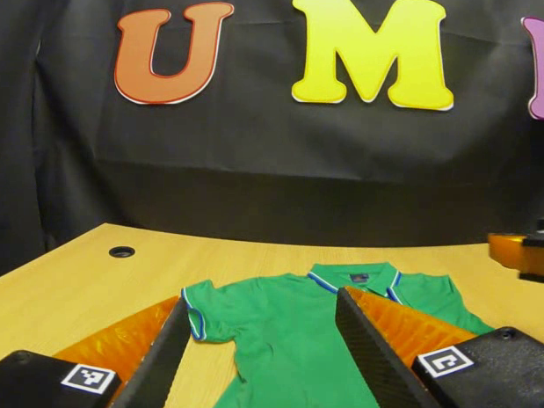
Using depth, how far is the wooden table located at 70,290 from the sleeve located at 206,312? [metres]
0.212 meters.

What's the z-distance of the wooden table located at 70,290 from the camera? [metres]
0.325 meters.

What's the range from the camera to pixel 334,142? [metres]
0.555 meters.

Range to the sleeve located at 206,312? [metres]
0.339 meters.

